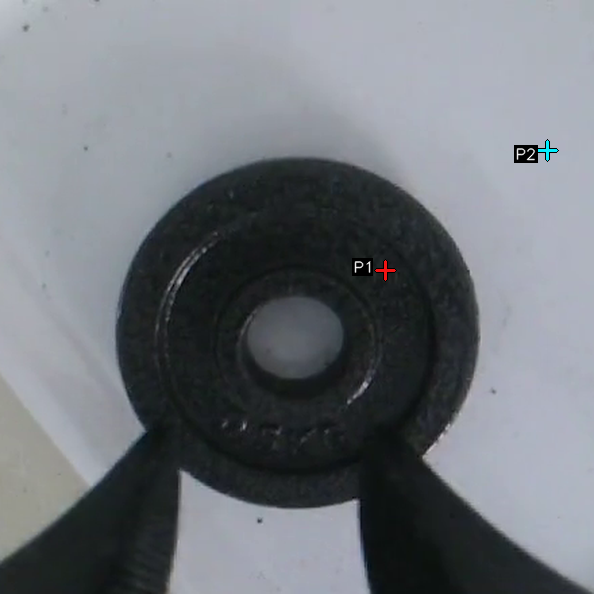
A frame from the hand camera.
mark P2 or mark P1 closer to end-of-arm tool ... mark P1
